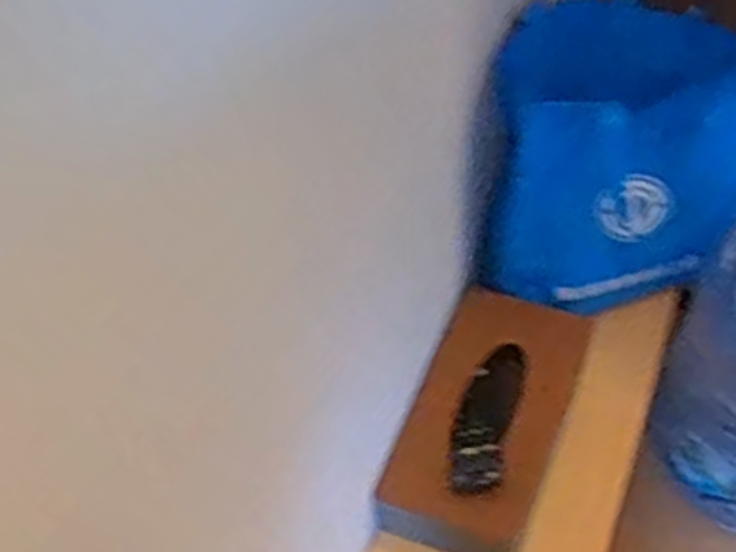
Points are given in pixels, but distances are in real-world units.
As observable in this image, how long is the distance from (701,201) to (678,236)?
0.040m

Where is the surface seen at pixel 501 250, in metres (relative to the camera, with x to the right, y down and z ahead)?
(0.128, -0.023, 0.941)

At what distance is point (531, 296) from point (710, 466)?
0.284m

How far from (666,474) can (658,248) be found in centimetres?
29.3

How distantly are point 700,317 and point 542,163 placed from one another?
0.215m

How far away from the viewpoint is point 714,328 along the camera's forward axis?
2.940 ft

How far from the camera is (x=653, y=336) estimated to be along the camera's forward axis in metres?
0.972

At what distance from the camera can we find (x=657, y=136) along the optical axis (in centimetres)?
89.2

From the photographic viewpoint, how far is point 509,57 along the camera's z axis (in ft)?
2.841

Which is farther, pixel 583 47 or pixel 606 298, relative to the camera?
pixel 606 298

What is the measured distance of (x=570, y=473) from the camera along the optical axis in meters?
0.917

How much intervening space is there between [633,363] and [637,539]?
225 millimetres

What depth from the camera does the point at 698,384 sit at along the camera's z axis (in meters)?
0.953

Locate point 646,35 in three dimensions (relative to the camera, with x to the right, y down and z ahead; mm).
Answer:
(242, -205, 863)

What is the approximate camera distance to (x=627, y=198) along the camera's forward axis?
0.914 m

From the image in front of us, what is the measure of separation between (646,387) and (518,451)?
5.75 inches

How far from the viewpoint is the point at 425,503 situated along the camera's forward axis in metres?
0.841

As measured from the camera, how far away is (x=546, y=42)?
0.882 meters

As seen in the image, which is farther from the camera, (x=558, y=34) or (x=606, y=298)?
(x=606, y=298)

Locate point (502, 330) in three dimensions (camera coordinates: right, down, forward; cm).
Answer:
(12.8, 5.1, 93.5)

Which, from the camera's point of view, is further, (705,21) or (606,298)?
(606,298)
